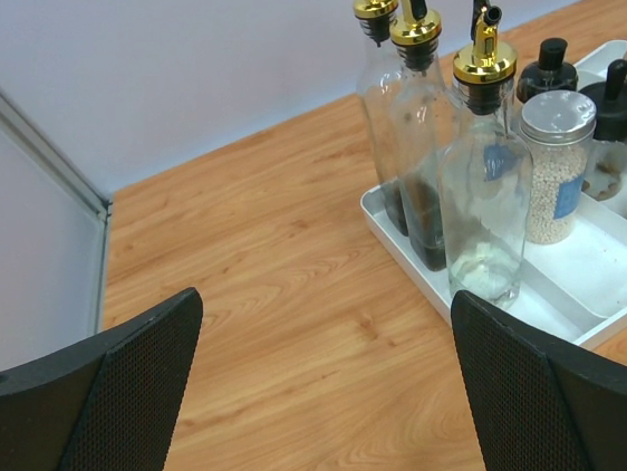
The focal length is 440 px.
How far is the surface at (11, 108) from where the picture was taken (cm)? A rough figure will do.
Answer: Estimated at 64 cm.
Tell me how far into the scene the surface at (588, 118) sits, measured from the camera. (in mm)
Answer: 339 mm from the camera.
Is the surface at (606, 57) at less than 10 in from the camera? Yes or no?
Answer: No
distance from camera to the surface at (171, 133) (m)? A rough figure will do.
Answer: The surface at (171, 133) sits about 0.73 m away.
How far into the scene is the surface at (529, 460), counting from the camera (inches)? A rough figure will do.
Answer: Close to 4 in.
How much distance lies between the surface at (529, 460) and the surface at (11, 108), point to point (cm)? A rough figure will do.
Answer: Just about 76 cm.
